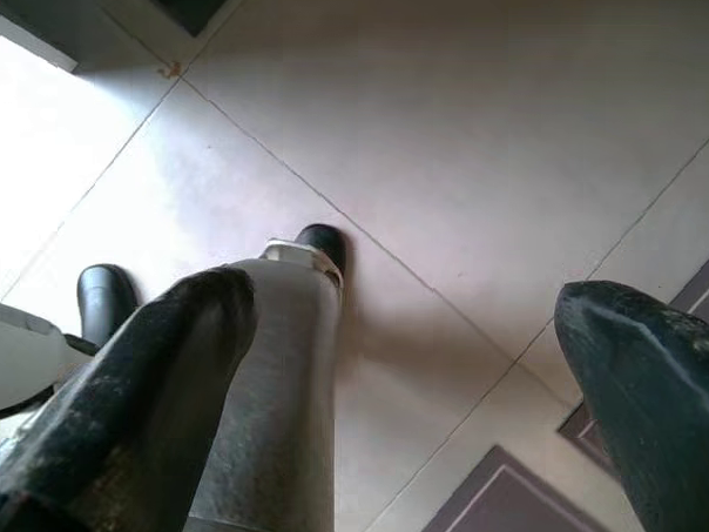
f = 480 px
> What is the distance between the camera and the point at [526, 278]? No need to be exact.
About 0.61m from the camera.
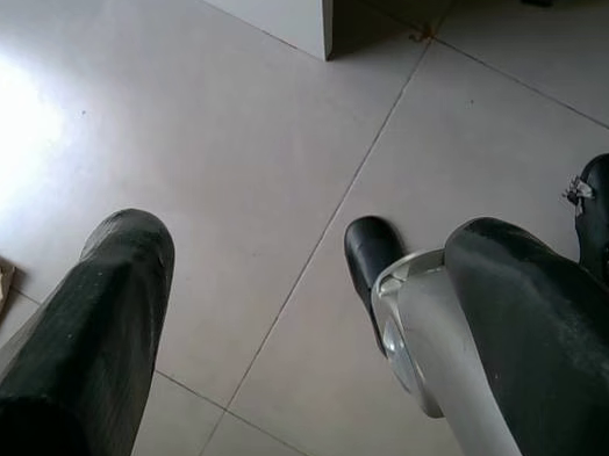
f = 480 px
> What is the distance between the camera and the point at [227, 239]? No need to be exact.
About 0.66m from the camera.
